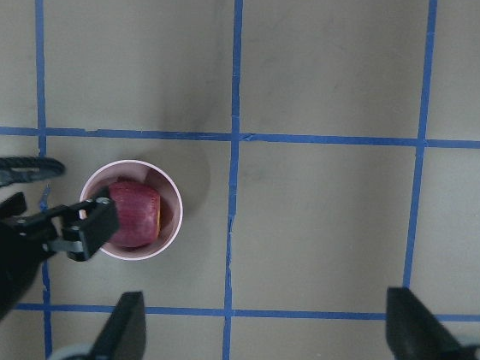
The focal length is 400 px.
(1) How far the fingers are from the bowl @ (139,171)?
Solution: about 36.6 cm
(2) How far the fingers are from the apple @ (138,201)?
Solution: about 32.1 cm
